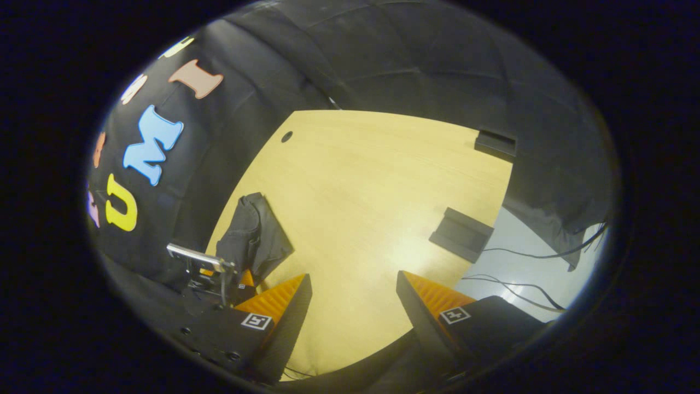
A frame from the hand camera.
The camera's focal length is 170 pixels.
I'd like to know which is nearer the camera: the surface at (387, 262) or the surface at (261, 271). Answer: the surface at (387, 262)
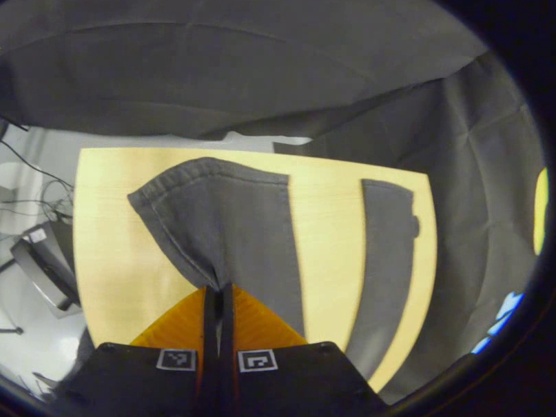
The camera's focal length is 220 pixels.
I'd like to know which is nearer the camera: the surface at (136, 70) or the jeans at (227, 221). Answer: the jeans at (227, 221)
